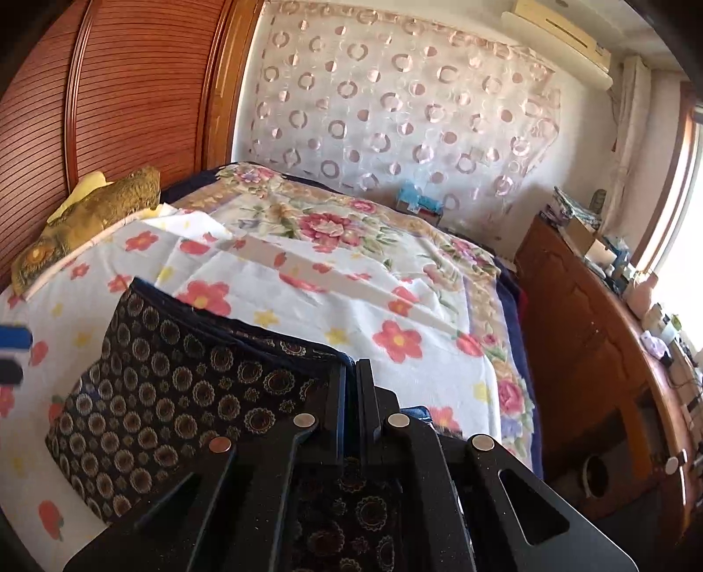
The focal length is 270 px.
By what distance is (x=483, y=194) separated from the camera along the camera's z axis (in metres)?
1.777

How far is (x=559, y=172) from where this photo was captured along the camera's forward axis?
145.6 centimetres

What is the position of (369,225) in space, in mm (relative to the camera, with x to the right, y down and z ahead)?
(91, -328, 1173)

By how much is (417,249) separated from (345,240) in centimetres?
31.6

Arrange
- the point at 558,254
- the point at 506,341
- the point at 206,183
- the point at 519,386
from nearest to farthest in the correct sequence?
the point at 519,386 < the point at 506,341 < the point at 206,183 < the point at 558,254

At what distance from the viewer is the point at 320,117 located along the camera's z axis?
1.769 metres

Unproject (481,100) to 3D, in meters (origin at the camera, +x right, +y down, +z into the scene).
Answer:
(0.933, -1.401, 1.367)

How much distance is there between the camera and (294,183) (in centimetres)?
135.0

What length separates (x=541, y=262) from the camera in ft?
4.956

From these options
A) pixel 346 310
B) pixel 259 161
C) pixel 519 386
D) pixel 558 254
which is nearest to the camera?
pixel 346 310

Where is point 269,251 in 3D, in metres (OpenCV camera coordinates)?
(-0.122, -0.077, 0.410)

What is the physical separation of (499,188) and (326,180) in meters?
1.360

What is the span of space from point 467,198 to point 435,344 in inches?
73.97

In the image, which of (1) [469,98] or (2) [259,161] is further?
(2) [259,161]

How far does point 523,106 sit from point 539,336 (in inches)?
62.71

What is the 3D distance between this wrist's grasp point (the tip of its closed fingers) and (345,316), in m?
0.208

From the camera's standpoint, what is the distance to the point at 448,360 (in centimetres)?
32.9

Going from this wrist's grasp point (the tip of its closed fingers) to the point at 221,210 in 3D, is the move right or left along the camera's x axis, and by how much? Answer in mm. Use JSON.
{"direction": "left", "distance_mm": 499}

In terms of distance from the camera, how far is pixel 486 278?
1111mm

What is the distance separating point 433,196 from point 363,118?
799 millimetres

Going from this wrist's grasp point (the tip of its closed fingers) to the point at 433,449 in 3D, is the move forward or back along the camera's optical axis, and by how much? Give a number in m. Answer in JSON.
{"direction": "back", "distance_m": 0.067}

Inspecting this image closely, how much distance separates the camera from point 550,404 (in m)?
1.004

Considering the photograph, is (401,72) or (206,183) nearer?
(206,183)

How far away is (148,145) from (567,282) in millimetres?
2176

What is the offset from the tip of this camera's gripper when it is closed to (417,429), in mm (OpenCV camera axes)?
(19, 0, -58)

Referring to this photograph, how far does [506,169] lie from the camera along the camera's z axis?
1599mm

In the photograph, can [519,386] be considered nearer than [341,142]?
Yes
